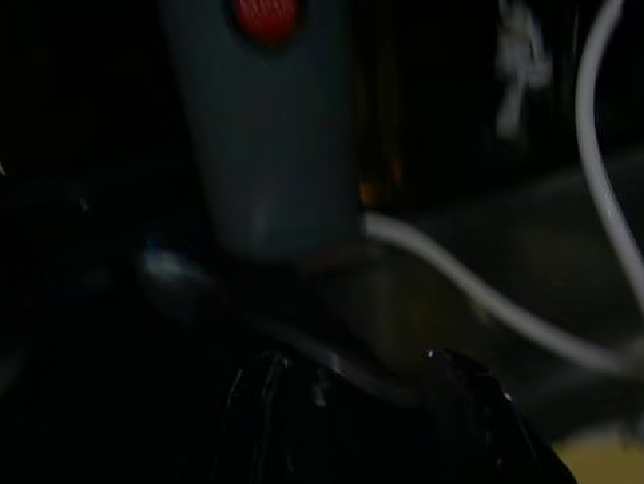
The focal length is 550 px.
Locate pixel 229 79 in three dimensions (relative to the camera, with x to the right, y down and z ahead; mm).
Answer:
(-56, -97, 326)

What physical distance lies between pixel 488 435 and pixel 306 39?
27.5cm

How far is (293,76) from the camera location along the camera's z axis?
0.32 m

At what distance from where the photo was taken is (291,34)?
30.7 cm

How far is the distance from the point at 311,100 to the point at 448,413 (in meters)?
0.27

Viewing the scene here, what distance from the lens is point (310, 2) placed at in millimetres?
302

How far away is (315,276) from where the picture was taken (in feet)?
1.23

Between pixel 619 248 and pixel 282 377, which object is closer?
pixel 282 377

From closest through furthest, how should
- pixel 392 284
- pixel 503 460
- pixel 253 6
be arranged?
pixel 503 460 < pixel 253 6 < pixel 392 284

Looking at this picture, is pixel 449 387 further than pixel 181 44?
No

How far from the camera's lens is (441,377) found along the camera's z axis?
9.2 cm

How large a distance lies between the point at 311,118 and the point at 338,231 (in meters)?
0.08

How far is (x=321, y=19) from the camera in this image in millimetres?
307

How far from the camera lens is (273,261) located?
37.8 centimetres

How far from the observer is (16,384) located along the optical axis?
0.25m

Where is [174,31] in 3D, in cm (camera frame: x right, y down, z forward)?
(-9.3, -13.2, 34.3)

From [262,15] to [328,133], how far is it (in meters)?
0.08

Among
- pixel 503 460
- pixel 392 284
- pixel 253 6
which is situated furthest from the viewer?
pixel 392 284

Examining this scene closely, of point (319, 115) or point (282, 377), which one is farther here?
point (319, 115)

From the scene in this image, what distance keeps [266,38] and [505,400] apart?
27.1 centimetres

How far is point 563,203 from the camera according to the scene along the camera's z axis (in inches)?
17.32

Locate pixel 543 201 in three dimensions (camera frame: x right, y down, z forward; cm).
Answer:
(17.8, -3.3, 43.7)

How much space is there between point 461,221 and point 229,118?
0.20m
